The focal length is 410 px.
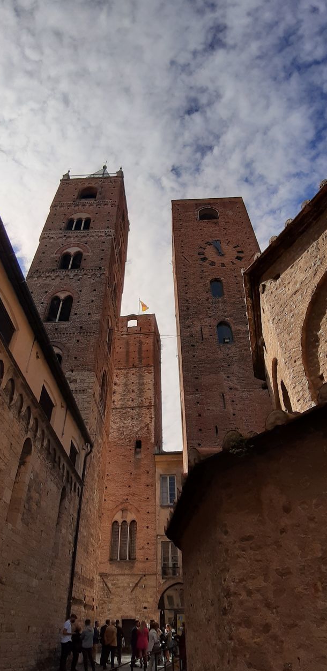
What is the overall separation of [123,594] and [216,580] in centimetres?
1809

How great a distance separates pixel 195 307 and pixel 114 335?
6456 mm

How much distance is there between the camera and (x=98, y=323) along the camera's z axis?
1812 centimetres

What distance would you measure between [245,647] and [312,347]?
4.17 meters

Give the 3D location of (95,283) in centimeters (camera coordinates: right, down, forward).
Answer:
(-335, -260, 2023)

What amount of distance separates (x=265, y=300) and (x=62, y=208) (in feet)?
69.3

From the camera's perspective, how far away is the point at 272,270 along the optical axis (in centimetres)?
791

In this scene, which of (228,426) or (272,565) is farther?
(228,426)

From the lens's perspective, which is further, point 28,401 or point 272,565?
point 28,401

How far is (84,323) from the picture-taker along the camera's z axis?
1810cm

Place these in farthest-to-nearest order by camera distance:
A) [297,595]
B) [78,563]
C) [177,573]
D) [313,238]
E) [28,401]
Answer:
[177,573]
[78,563]
[28,401]
[313,238]
[297,595]

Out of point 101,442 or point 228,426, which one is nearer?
point 228,426

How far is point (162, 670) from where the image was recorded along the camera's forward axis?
436 inches

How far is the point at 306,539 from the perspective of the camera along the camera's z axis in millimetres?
3706

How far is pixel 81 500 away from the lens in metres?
13.6

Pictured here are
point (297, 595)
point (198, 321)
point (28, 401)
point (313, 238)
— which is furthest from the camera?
point (198, 321)

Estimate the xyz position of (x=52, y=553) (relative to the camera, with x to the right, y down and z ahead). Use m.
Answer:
(-2.81, 5.52, 10.39)

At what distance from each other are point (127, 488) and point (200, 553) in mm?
18521

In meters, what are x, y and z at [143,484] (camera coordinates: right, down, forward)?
(-1.08, 8.21, 22.58)

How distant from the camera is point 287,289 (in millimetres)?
7374

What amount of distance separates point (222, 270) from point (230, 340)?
3.97m

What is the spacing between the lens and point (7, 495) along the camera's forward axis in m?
7.96

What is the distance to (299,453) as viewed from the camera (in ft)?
13.2
